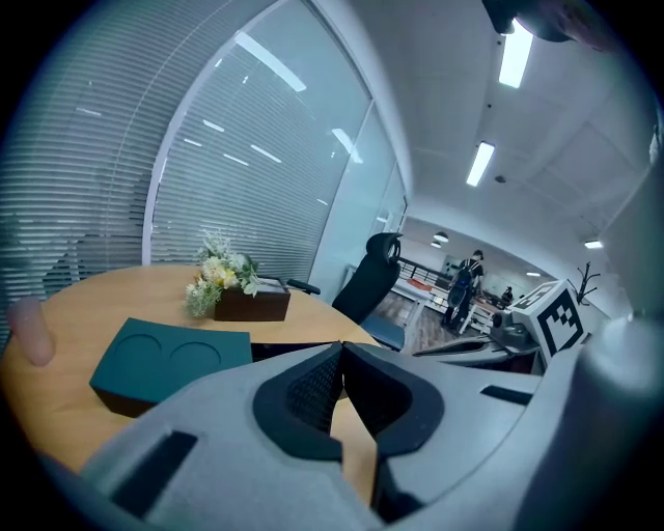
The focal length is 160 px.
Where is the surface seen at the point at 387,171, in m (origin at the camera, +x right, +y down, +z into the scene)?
(0.733, -1.315, 1.927)

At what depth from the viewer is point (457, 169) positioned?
229.9 cm

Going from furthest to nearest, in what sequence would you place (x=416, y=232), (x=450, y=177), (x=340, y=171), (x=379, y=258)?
(x=416, y=232) → (x=450, y=177) → (x=340, y=171) → (x=379, y=258)

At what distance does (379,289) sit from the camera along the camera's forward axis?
0.632 meters

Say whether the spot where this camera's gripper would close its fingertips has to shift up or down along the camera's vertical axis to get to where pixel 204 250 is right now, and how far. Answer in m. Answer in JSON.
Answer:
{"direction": "up", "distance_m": 0.093}

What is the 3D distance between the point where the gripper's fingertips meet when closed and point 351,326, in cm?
49.3

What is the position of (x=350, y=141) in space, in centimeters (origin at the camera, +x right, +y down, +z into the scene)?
(12.8, -103.2, 109.4)

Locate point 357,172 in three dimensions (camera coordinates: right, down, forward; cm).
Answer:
(21.6, -89.1, 135.5)

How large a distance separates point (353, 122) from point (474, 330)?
4.688 m

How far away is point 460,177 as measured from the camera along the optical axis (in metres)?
2.470

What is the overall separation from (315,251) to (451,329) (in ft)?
10.750

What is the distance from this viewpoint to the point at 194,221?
0.521 meters

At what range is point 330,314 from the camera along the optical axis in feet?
1.967

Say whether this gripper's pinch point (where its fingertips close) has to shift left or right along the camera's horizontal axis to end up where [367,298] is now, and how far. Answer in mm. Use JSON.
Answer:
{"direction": "right", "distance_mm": 139}

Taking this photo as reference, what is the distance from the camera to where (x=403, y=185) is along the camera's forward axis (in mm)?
2719

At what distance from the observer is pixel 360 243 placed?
6.700 ft

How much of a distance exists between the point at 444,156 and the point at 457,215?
5.200 feet

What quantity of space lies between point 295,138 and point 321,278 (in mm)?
1159

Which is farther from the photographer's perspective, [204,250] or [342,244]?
[342,244]

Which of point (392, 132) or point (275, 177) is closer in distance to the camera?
point (275, 177)

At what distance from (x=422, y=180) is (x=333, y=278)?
3387 millimetres

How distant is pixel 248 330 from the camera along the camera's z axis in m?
0.366

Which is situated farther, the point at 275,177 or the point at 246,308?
the point at 275,177

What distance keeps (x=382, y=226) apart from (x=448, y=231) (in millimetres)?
2395

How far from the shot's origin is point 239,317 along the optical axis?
1.232 ft

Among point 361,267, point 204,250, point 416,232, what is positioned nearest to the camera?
point 204,250

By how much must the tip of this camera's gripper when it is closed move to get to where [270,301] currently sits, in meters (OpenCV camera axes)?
(-0.187, 0.045, 0.304)
